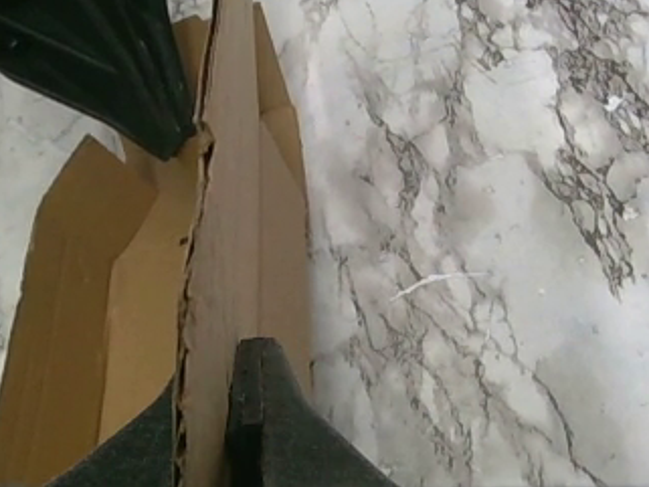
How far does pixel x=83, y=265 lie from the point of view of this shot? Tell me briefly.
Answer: Pixel x=83, y=265 sits about 33.9 cm away.
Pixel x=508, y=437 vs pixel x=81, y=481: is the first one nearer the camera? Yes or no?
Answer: No
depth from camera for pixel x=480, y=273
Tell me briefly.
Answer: Roughly 32.7 cm.
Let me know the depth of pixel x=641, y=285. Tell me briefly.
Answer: About 31.6 cm from the camera.
